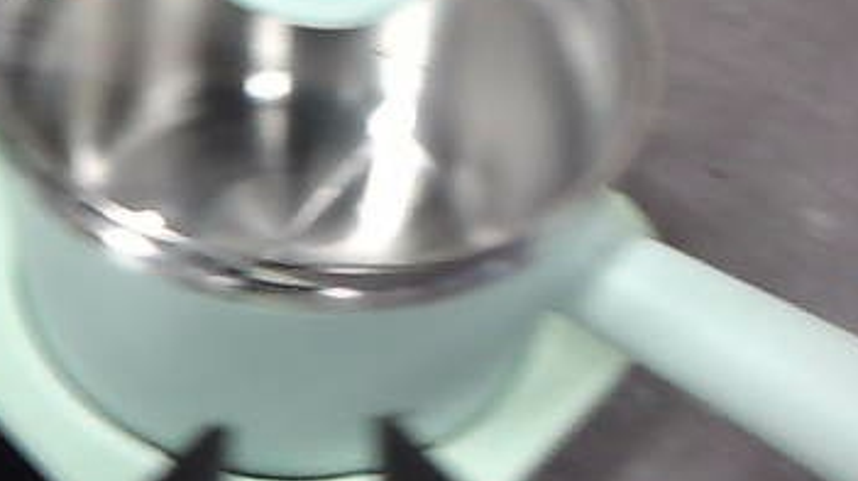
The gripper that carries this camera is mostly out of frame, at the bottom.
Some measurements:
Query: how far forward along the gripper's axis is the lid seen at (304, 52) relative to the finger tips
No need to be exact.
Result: 0.13m
